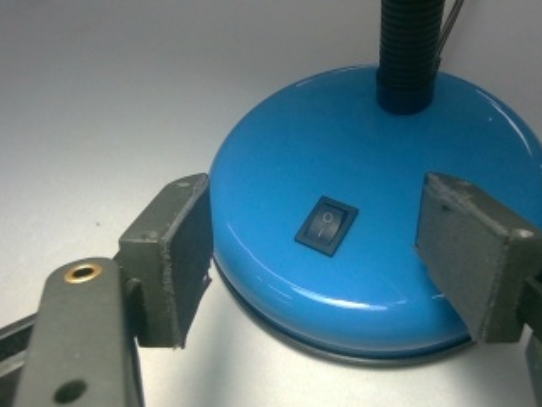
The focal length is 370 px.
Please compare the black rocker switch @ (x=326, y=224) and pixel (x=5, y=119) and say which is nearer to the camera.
That would be the black rocker switch @ (x=326, y=224).
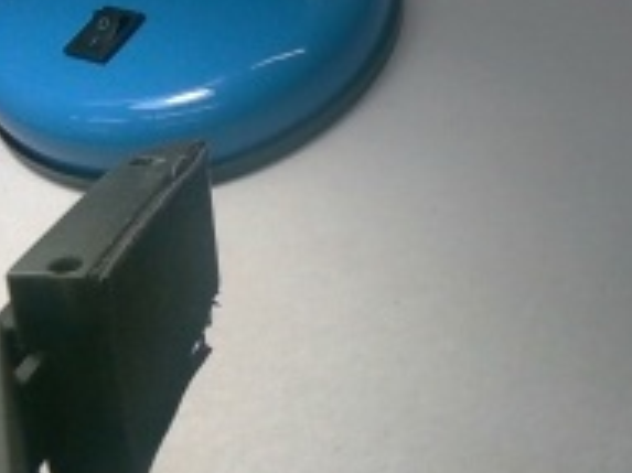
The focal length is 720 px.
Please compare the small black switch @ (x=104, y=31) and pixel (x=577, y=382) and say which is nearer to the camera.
That would be pixel (x=577, y=382).
